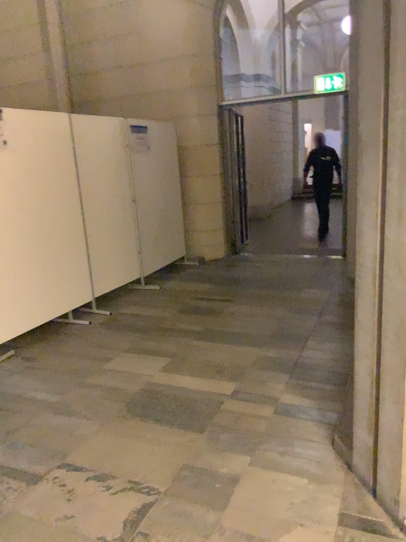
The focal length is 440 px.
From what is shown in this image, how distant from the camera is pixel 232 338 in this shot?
3.63 metres

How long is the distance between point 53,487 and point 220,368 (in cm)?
138

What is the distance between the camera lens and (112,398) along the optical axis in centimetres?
283

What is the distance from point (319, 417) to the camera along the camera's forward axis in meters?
2.48

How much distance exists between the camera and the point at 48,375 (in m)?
3.19

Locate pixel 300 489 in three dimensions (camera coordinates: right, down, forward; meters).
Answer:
(0.43, 0.99, 1.96)

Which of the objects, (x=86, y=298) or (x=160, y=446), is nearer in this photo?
(x=160, y=446)

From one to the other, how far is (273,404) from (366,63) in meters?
1.88

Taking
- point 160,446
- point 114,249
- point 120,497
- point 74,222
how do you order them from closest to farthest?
1. point 120,497
2. point 160,446
3. point 74,222
4. point 114,249

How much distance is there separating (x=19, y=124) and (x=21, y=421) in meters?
2.31

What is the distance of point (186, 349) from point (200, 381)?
1.76 feet

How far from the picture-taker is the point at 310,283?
489 centimetres

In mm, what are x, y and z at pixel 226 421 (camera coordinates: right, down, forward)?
(136, 881, 2510)

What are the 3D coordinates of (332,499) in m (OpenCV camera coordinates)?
(0.55, 0.99, 1.88)

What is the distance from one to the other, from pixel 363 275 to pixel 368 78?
2.38 ft

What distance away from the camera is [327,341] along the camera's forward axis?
3449mm

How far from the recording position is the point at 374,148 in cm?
161

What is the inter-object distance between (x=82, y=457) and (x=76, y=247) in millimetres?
2435

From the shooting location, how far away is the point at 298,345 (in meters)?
3.42

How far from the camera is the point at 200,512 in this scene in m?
1.87

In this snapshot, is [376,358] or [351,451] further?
[351,451]

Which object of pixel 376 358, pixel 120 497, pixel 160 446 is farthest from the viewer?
pixel 160 446

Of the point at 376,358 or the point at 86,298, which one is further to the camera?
the point at 86,298
